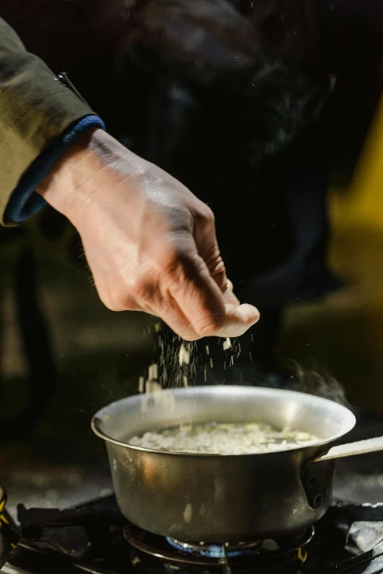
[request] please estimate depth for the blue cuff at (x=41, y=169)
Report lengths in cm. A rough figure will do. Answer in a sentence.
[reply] It's 55 centimeters away.
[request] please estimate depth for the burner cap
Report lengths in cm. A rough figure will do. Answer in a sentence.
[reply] It's 61 centimeters away.
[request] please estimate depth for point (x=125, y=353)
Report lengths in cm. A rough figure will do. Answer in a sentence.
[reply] It's 88 centimeters away.
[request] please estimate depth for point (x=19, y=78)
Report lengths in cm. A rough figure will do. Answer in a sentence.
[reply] It's 55 centimeters away.
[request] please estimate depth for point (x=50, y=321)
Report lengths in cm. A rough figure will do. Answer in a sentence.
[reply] It's 89 centimeters away.
